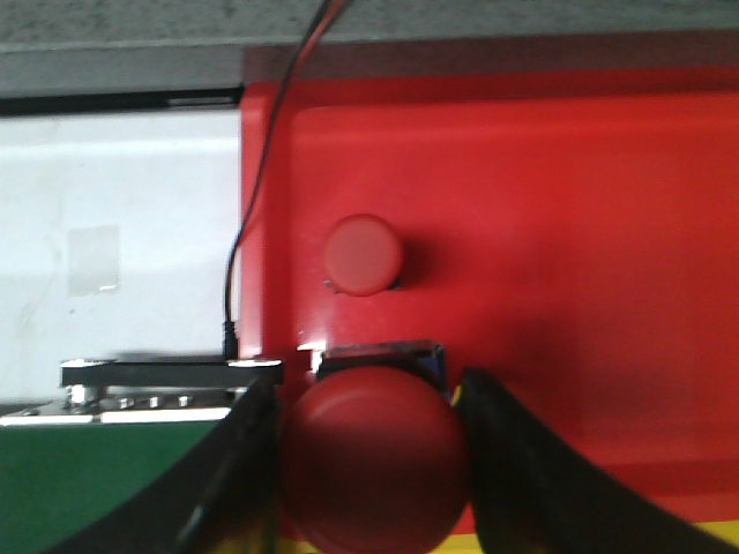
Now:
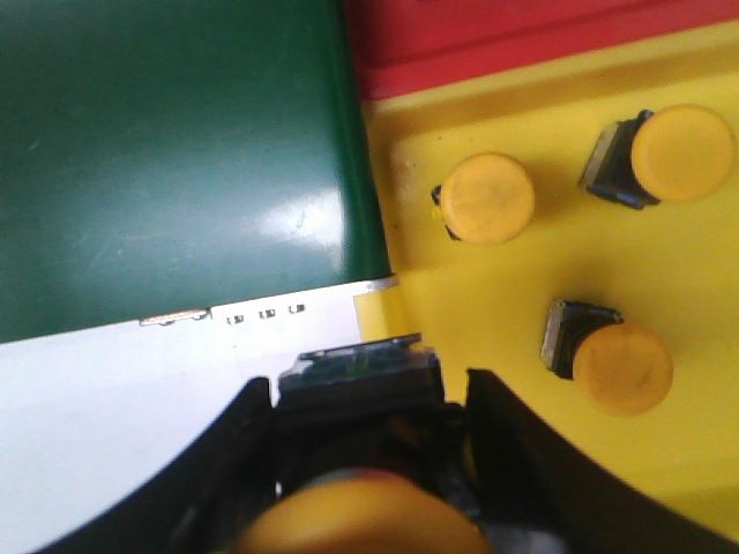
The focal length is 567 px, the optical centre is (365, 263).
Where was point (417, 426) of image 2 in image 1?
on the gripper
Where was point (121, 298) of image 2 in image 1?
out of view
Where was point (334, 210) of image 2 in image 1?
out of view
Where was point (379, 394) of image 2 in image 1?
moved
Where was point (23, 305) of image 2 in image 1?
out of view
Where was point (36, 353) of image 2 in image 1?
out of view
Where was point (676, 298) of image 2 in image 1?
out of view
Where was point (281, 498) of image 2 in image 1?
on the gripper
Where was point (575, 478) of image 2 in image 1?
on the gripper
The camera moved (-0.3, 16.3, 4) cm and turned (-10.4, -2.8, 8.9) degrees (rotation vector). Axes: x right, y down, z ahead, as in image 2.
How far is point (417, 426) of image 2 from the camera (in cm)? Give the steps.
Same point in image 1: it moves with the camera, so can't triangulate
Depth by eye ≈ 10.3 cm
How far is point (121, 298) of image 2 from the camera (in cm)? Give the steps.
Same point in image 1: out of view, so can't triangulate
Depth by eye ≈ 24.8 cm
